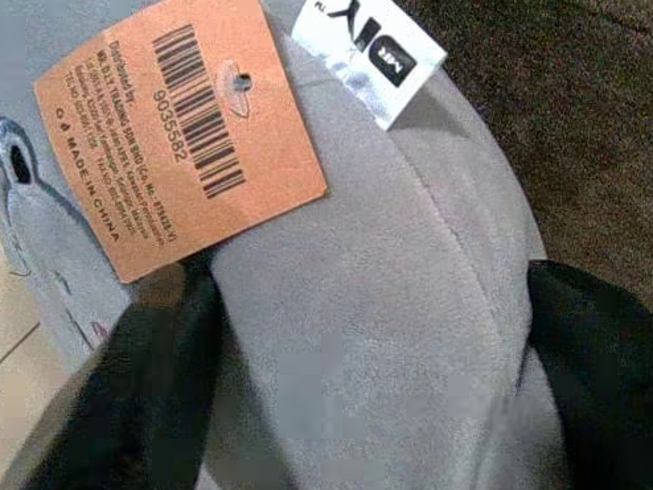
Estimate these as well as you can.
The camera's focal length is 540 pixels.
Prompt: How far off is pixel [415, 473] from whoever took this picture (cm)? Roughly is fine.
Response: The depth is 8 cm.

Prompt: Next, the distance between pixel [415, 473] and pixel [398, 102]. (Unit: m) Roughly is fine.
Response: Best guess: 0.06 m.

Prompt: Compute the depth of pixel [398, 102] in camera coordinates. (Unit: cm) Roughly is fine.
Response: That's 8 cm.

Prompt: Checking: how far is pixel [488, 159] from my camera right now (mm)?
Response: Approximately 87 mm.

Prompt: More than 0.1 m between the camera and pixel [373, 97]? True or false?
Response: false

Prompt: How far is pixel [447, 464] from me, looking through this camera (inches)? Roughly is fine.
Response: The depth is 3 in.

